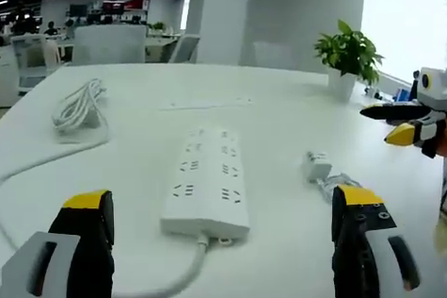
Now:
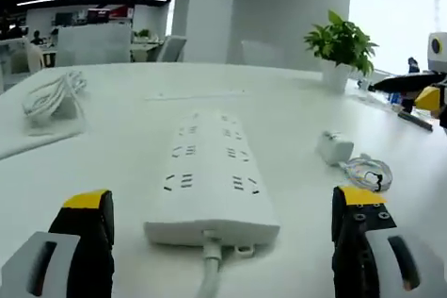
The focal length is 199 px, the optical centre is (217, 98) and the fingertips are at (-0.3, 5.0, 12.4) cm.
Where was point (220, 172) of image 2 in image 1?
[214, 184]
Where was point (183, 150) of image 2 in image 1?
[188, 165]
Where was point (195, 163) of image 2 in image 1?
[196, 177]
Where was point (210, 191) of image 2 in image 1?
[204, 199]
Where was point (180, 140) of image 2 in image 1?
[187, 155]
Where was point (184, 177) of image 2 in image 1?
[188, 187]
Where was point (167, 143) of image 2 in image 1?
[177, 157]
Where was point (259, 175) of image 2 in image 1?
[243, 188]
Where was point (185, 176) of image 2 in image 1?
[188, 187]
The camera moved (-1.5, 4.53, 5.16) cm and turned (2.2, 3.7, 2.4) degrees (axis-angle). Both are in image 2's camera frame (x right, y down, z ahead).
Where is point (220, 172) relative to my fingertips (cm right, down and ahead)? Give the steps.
Match in image 1: (214, 184)
Lens distortion: too large to triangulate
Estimated depth ≈ 15.1 cm
Right of the camera ≈ 0.2 cm
Down from the camera ≈ 5.8 cm
From the fingertips = (right, down, depth) − fingertips = (0.2, 5.8, 15.1) − (-0.3, 5.0, 12.4) = (0.5, 0.8, 2.7) cm
Would closing now pinch that exact spot? no
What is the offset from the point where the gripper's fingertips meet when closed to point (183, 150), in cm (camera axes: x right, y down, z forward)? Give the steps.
Match in image 1: (188, 165)
Lens distortion: too large to triangulate
Estimated depth ≈ 18.4 cm
Right of the camera ≈ -3.3 cm
Down from the camera ≈ 4.9 cm
From the fingertips = (right, down, depth) − fingertips = (-3.3, 4.9, 18.4) − (-0.3, 5.0, 12.4) = (-3.0, -0.1, 6.0) cm
Would closing now pinch that exact spot? no
